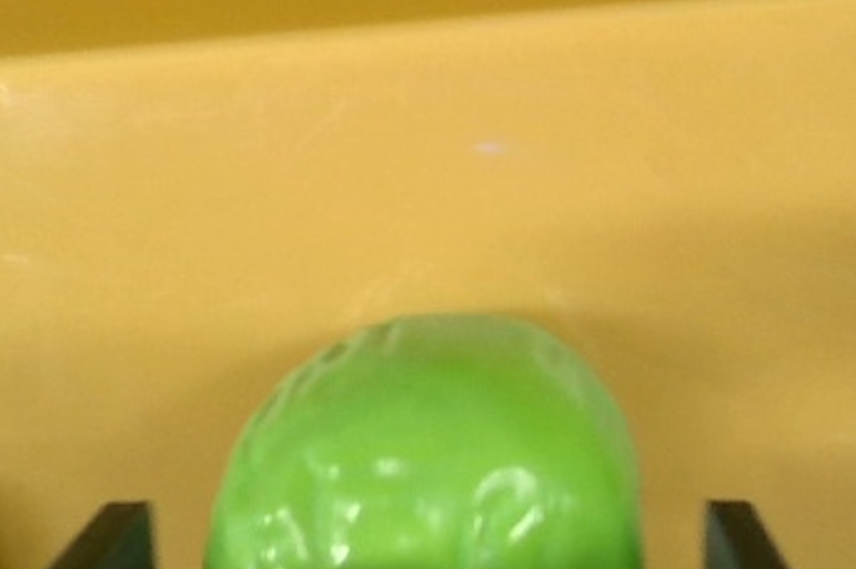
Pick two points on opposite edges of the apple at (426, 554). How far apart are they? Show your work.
True span ≈ 6.0 cm
Edge pixels: (205, 554), (642, 554)
Span in pixels = 642 - 205 = 437 px
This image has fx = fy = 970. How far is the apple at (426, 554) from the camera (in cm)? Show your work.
Depth = focal length * true span / span in pixels = 970 * 6.0 / 437 = 13.3 cm
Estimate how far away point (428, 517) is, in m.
0.124
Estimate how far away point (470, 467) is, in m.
0.127
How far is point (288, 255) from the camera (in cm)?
19.0
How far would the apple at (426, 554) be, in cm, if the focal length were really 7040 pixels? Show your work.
Depth = focal length * true span / span in pixels = 7040 * 6.0 / 437 = 96.7 cm
